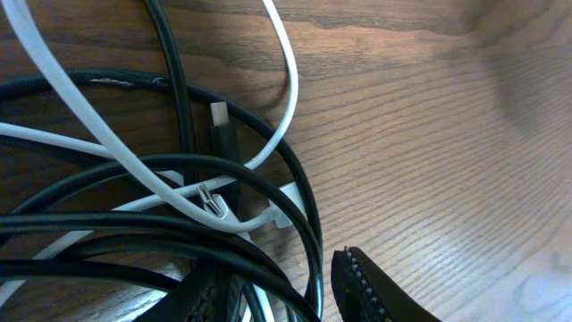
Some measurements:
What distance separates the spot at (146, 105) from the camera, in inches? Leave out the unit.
3.7
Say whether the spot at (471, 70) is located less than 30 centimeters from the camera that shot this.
Yes
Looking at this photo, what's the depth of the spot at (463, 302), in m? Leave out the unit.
0.192
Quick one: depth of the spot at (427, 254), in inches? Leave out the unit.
6.7
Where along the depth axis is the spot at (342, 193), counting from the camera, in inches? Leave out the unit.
5.3
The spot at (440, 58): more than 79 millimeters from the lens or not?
Yes
